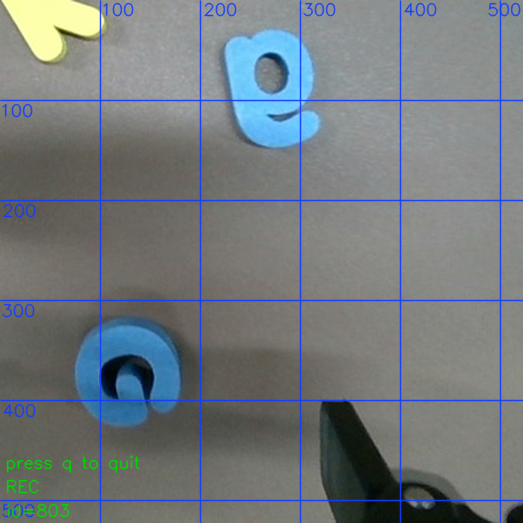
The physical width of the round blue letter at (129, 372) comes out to 32 millimeters.
